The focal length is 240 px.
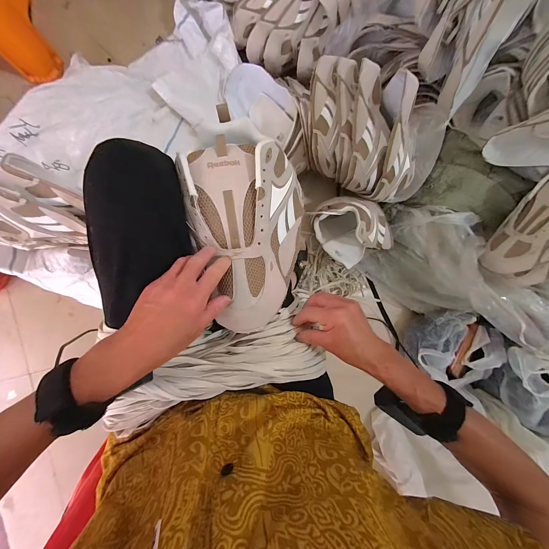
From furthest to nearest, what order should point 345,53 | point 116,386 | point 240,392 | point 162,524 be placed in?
1. point 345,53
2. point 240,392
3. point 116,386
4. point 162,524

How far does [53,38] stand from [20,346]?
81.7 centimetres

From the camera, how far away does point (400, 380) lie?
0.272 m

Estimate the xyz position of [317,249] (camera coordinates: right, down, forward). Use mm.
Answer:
(125, -72, 699)

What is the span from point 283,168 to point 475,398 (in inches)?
32.82

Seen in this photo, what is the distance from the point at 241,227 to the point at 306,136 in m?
0.379

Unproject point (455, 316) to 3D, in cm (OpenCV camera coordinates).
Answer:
(48.5, 11.4, 64.0)

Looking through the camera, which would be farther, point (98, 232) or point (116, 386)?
point (98, 232)

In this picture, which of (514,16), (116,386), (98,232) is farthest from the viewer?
(514,16)

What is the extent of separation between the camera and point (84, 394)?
194mm

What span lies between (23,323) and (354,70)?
3.214ft

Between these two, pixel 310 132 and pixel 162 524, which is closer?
pixel 162 524

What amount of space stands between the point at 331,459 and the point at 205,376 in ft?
0.522

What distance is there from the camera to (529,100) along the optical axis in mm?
477

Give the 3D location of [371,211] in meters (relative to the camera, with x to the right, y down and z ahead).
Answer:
(0.238, -0.153, 0.583)

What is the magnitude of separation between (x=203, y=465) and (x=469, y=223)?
27.88 inches

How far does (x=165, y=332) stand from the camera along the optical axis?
22.1cm

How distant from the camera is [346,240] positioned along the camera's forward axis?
0.674 metres

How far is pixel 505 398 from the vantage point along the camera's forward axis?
24.89 inches

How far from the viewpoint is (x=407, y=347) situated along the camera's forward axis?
0.699 m

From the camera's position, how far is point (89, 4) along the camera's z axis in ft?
2.161

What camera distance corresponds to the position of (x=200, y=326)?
0.244 metres
